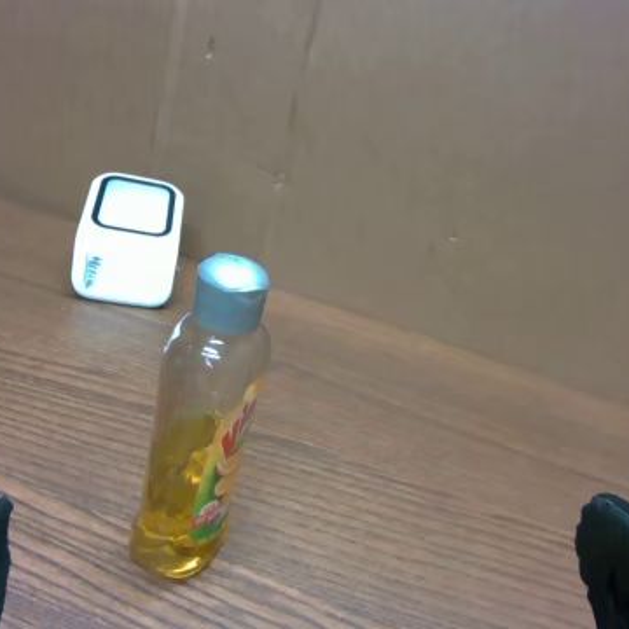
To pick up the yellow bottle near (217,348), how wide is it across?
0.041m
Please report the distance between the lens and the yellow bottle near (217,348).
0.240m
